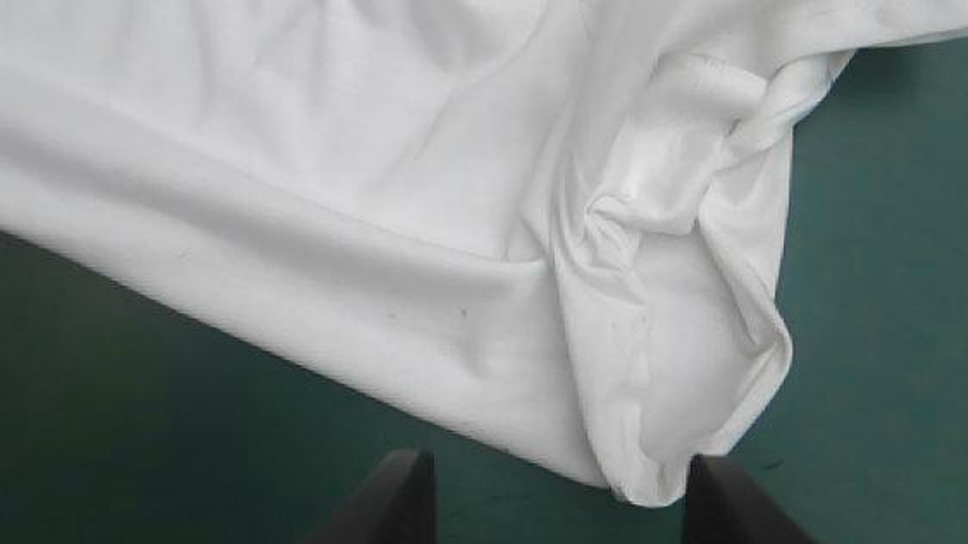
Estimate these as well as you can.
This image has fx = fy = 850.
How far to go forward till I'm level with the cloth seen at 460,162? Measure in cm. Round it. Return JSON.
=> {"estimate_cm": 19}
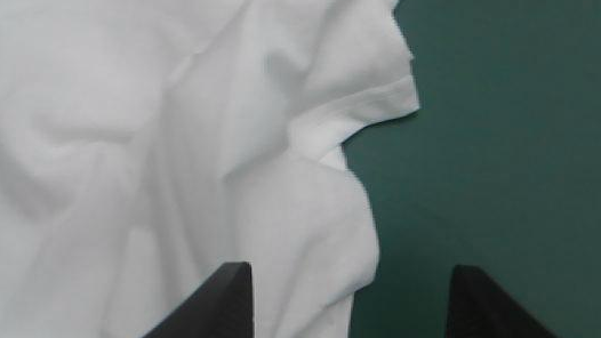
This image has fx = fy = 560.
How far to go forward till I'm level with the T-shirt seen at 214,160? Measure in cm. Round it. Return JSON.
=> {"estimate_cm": 10}
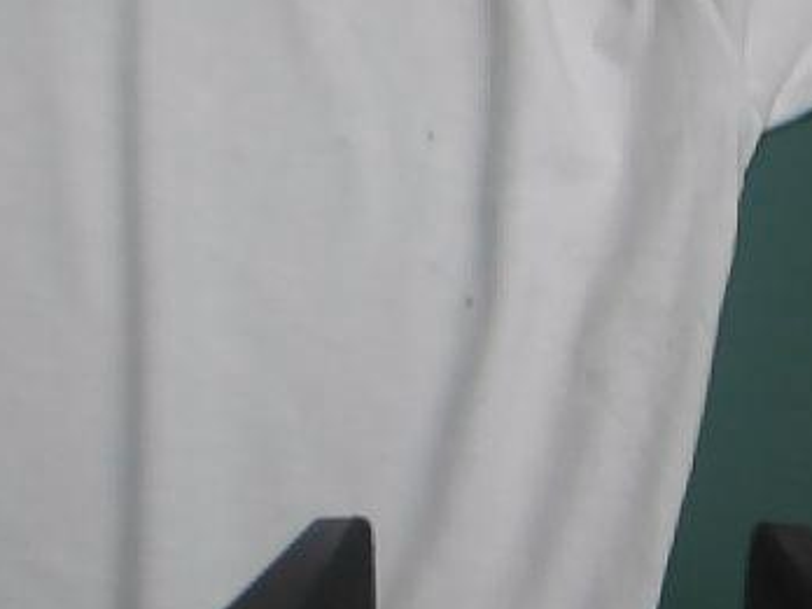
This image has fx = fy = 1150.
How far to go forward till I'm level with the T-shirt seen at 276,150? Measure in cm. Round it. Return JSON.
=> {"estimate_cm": 24}
